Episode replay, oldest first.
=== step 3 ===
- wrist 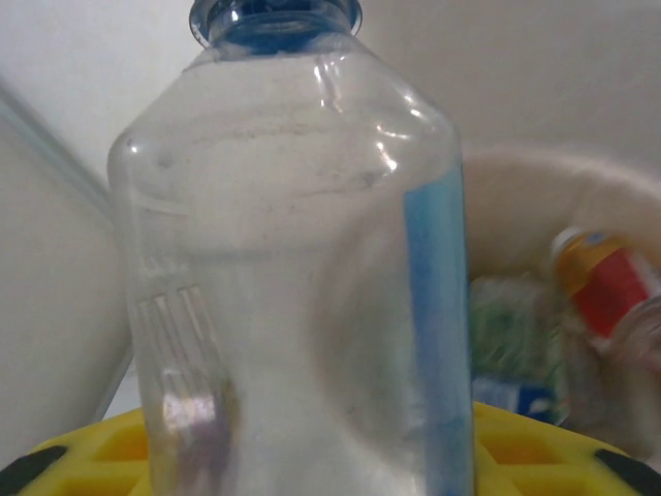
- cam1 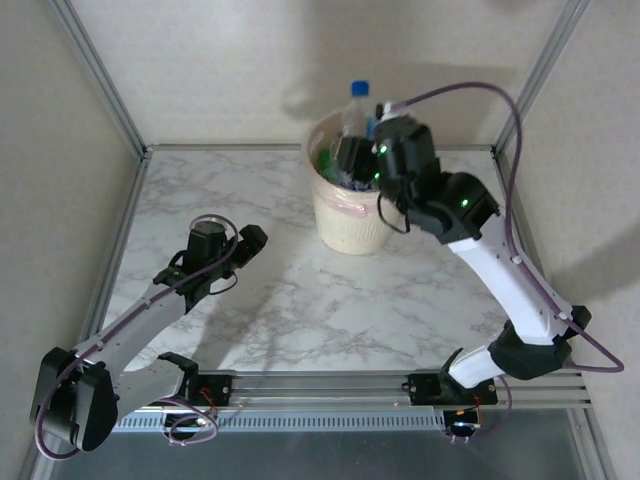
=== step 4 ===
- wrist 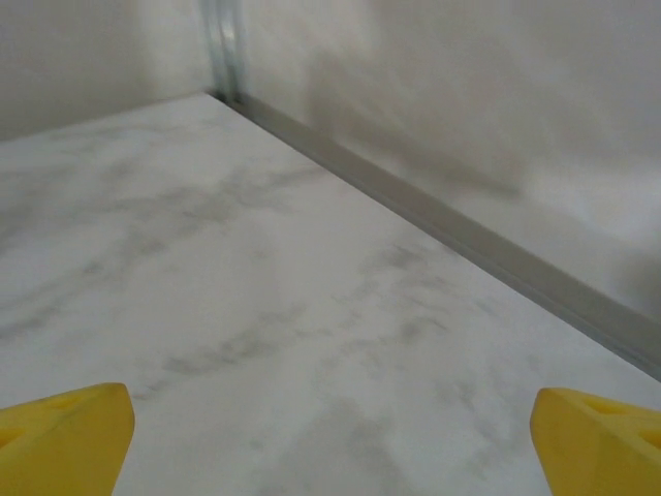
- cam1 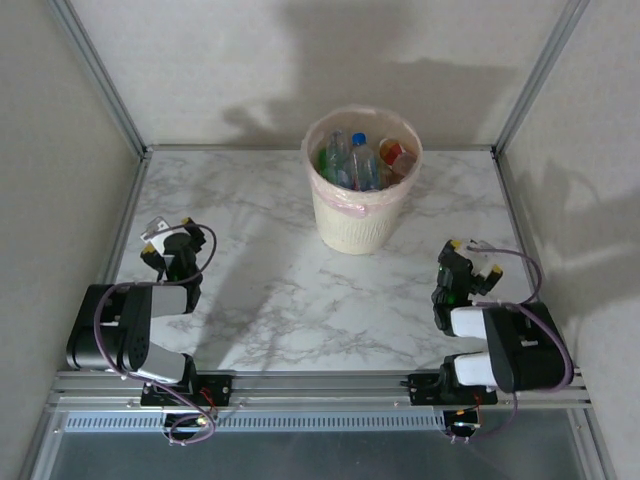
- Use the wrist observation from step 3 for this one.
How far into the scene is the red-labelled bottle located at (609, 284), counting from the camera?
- approx. 251 mm
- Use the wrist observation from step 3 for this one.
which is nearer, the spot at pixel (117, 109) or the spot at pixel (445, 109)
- the spot at pixel (445, 109)
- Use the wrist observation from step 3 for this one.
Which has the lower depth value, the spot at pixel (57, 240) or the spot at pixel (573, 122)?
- the spot at pixel (573, 122)
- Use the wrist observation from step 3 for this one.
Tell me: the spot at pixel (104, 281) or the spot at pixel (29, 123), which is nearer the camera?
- the spot at pixel (29, 123)
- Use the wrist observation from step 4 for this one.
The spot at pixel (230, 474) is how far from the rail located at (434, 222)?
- approx. 252 mm
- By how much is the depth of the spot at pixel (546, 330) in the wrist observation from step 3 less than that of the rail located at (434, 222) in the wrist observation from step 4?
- 49 mm
